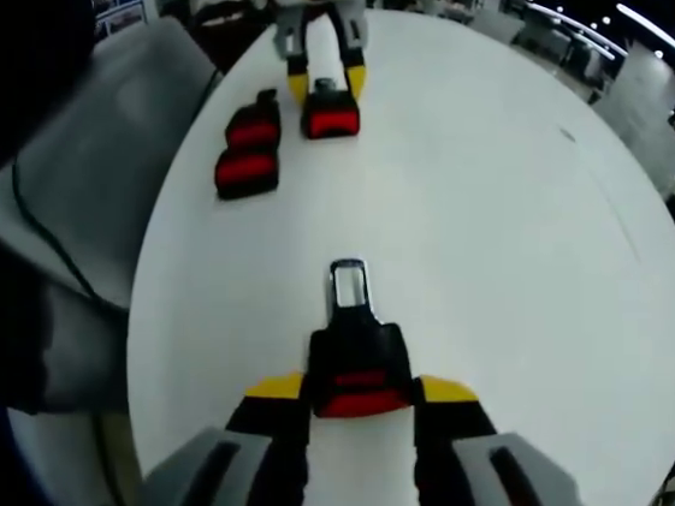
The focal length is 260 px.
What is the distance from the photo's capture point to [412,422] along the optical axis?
0.385ft

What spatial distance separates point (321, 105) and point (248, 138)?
0.074m

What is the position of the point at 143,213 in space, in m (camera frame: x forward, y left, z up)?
(0.214, 0.208, 0.046)

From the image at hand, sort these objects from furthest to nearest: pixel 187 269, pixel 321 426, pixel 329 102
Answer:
pixel 329 102 > pixel 187 269 > pixel 321 426

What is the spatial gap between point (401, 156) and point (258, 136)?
0.131 metres

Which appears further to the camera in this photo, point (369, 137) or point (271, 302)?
point (369, 137)

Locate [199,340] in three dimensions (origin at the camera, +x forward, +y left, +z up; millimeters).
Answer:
(143, 92, -56)

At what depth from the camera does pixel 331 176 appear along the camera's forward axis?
0.679 feet

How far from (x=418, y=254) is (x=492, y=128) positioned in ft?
0.776

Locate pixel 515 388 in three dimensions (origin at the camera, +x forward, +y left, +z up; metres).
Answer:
(0.120, -0.117, -0.088)

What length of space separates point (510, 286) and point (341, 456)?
0.531ft

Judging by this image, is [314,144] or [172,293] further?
[314,144]

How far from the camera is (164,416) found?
116 millimetres

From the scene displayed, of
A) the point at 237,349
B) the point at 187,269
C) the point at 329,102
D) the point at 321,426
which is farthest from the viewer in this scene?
the point at 329,102

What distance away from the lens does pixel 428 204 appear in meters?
0.191

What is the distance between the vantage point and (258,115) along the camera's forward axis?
0.679ft

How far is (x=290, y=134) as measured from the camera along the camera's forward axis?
0.240 metres

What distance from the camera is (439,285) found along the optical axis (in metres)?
0.158

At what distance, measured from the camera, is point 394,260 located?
168mm

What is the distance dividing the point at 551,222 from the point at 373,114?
0.730 feet

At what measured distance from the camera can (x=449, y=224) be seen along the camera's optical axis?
7.15 inches

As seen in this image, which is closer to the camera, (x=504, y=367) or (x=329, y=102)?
(x=504, y=367)

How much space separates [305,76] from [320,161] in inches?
4.22
